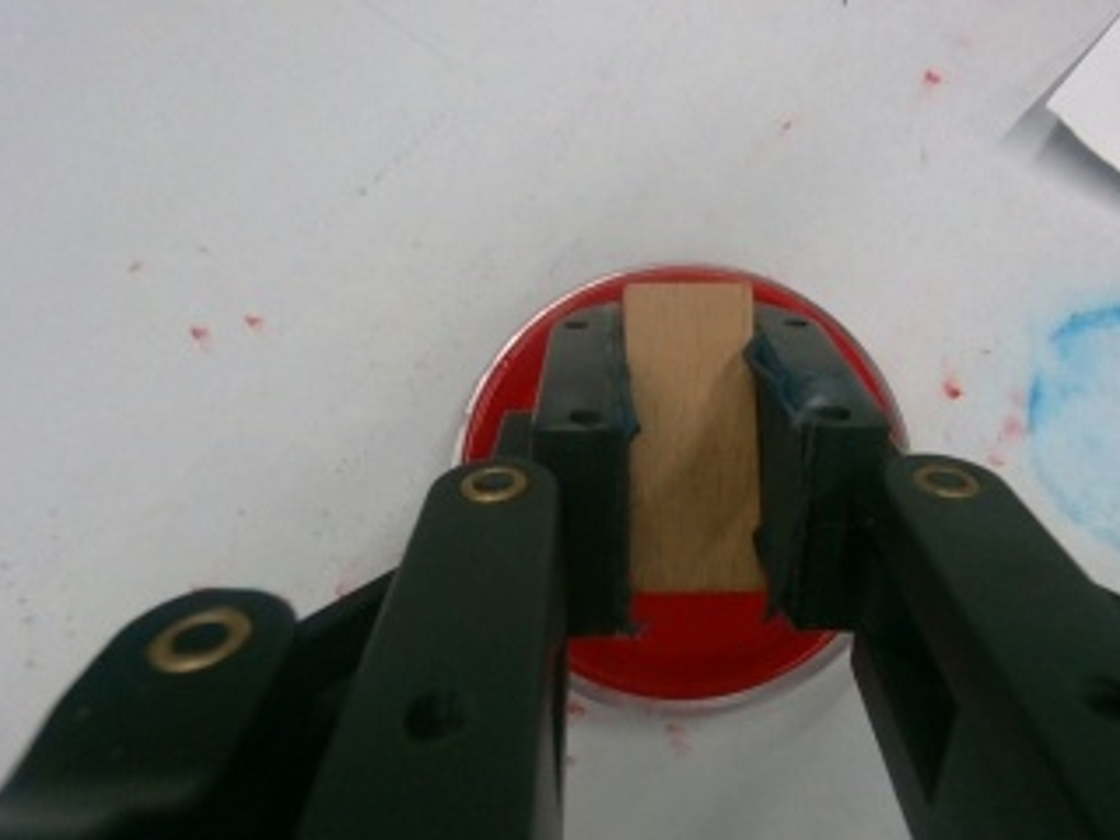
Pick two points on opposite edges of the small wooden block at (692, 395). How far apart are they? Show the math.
Real span ≈ 4.0 cm
Opposite edges: (689, 283), (698, 591)
Span in pixels = √((698 - 689)² + (591 - 283)²) = 308 px
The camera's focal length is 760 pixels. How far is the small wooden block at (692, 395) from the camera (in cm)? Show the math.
Depth = focal length · real span / span in pixels = 760 · 4.0 / 308 = 9.9 cm
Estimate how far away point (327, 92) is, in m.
0.176
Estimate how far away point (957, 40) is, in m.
0.168
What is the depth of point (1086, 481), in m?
0.141
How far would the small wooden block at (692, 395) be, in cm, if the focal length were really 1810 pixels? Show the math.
Depth = focal length · real span / span in pixels = 1810 · 4.0 / 308 = 23.5 cm
